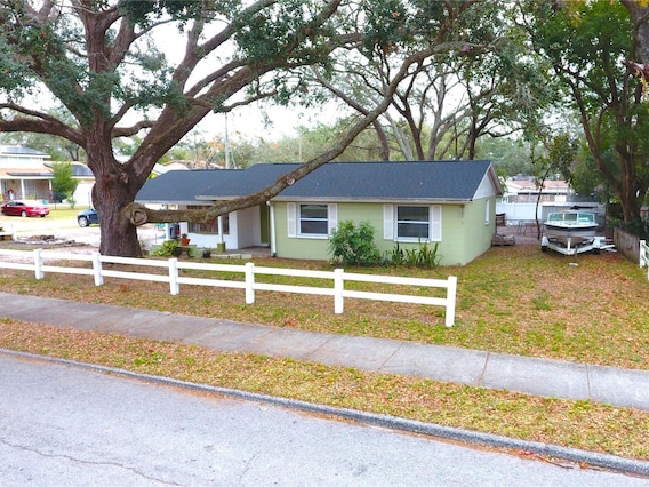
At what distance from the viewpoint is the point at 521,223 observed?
113 feet

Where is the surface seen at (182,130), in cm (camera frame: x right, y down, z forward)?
(-424, -336, 1522)

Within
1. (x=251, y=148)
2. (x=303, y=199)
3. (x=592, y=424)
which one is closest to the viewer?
(x=592, y=424)

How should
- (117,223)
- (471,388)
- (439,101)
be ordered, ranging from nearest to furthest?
1. (471,388)
2. (117,223)
3. (439,101)

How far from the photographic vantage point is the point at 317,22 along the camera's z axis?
496 inches

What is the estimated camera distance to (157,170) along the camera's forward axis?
5596cm

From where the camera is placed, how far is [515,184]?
2507 inches

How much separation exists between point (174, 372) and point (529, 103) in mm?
9952

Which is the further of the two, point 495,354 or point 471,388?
point 495,354

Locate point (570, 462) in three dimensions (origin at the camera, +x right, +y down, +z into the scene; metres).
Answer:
(2.36, 2.10, 4.95)

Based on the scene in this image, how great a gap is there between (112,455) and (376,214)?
1412cm

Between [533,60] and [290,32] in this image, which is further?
[533,60]

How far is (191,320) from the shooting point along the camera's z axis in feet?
32.6

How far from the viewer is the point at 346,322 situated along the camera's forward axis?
31.9 ft

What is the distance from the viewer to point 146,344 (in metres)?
8.47

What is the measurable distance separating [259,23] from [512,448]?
424 inches

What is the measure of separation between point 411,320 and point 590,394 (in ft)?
13.1

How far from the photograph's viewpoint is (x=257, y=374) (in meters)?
7.06

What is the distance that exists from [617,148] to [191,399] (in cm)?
2145

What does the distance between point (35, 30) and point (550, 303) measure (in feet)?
42.3

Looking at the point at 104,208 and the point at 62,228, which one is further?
the point at 62,228

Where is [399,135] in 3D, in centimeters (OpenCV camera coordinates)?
(458, -662, 3153)

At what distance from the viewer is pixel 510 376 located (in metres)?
6.94
